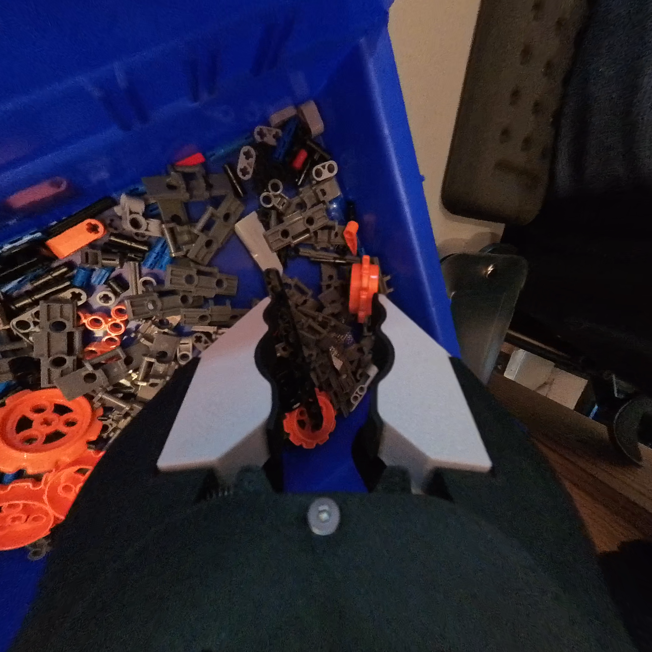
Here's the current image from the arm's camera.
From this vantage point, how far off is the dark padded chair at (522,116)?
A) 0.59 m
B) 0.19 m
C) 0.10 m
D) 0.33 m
B)
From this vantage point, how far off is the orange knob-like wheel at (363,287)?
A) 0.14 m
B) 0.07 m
A)
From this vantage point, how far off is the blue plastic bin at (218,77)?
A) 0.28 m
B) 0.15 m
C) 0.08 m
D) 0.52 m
C)
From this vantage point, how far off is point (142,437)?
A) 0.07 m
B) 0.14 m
A)
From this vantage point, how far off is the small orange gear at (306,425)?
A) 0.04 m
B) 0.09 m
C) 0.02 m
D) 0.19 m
D)
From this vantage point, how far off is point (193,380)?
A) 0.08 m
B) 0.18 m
A)
